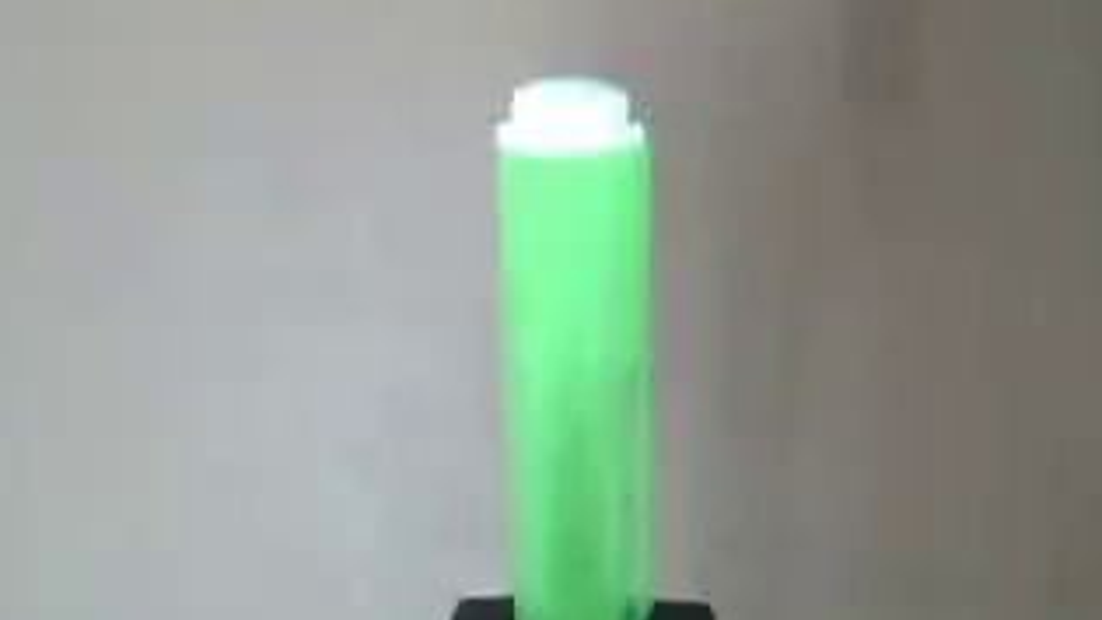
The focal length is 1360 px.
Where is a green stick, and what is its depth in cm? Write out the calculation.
Position in the image: (575, 355)
Edge pixels: (512, 565), (648, 565)
Size in the image = 648 - 512 = 136 px
Real size: about 1.5 cm
Depth = focal length * real size / size in the image = 1360 * 1.5 / 136 = 15.0 cm
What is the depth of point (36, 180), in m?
0.35
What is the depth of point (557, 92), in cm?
14.5
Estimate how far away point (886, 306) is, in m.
0.35
